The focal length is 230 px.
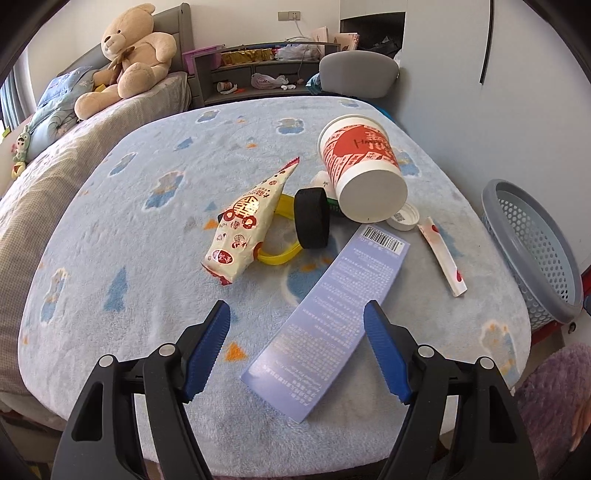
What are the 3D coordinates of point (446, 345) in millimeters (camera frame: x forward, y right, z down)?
(143, 120, 74)

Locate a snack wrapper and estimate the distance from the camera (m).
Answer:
(248, 222), 0.171 m

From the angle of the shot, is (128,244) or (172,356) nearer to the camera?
(172,356)

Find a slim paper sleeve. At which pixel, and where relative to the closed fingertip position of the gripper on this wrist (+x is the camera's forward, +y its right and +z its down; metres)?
(443, 255), offset (0.049, 0.137, -0.032)

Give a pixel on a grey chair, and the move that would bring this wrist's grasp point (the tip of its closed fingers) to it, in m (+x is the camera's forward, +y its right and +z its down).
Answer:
(358, 74), offset (0.560, 0.253, -0.759)

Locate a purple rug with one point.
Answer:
[550,388]

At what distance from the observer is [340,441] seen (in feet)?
0.353

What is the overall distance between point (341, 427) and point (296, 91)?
135.2 cm

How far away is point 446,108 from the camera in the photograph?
530mm

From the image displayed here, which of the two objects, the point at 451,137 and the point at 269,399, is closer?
the point at 269,399

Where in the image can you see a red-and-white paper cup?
[362,174]

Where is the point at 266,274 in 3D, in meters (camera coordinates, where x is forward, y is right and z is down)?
(0.186, -0.025, 0.019)

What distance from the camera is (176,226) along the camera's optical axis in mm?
221

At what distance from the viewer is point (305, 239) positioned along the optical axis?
0.550ft

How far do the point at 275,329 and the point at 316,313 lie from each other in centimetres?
4.2

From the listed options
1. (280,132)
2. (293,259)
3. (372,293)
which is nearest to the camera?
(372,293)

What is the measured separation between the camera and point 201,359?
7.6cm

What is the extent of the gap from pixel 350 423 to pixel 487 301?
0.560 ft

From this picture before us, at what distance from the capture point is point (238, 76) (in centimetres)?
113.6

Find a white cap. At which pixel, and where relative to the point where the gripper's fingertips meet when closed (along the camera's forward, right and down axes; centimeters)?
[405, 218], offset (9.3, 11.7, -7.1)

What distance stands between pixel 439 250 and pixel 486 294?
7.3 cm

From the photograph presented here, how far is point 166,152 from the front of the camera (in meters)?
0.334

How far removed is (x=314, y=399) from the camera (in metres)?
0.101
